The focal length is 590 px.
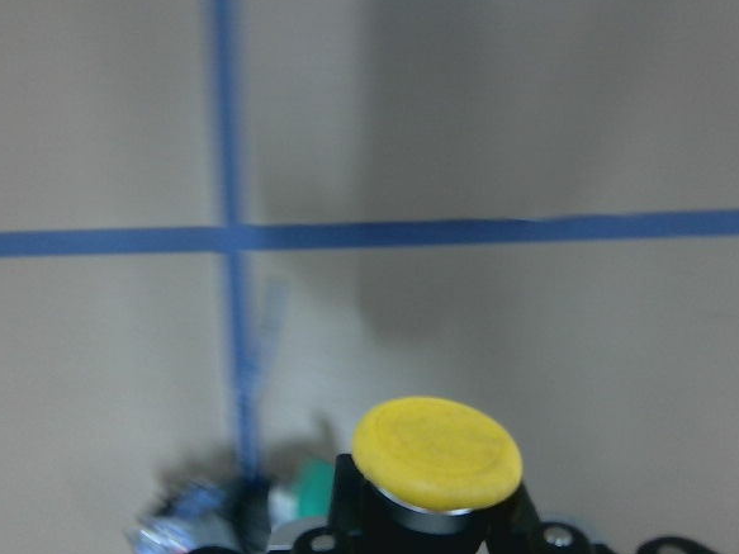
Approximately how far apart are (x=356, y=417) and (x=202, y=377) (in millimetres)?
65

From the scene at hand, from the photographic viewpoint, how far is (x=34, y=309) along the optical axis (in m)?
0.235

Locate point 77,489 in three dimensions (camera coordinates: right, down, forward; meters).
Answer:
(-0.126, 0.092, 0.254)

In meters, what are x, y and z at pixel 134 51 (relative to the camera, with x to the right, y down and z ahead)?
(-0.084, -0.081, 0.213)

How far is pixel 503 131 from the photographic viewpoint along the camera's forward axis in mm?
216

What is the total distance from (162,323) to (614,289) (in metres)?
0.177

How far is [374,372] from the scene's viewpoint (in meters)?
0.238

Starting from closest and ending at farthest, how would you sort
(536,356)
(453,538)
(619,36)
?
1. (453,538)
2. (619,36)
3. (536,356)

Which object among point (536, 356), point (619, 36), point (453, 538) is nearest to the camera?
point (453, 538)

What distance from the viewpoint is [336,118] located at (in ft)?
0.711

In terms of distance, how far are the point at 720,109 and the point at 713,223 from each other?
0.137 feet

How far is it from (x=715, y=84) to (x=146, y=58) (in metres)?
0.206

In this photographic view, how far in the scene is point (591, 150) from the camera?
216 mm

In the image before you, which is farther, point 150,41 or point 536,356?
point 536,356

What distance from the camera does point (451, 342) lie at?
23.4 cm

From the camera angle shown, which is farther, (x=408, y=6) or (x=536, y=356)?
(x=536, y=356)

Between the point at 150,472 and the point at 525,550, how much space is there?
18.6cm

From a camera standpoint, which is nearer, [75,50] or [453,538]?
[453,538]

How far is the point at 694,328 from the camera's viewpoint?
22.8cm

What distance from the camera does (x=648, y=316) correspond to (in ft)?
0.747

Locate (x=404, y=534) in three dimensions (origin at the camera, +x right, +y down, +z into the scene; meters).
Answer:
(0.008, 0.056, 0.128)

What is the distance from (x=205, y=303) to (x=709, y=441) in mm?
211

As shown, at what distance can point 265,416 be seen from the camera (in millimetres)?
243
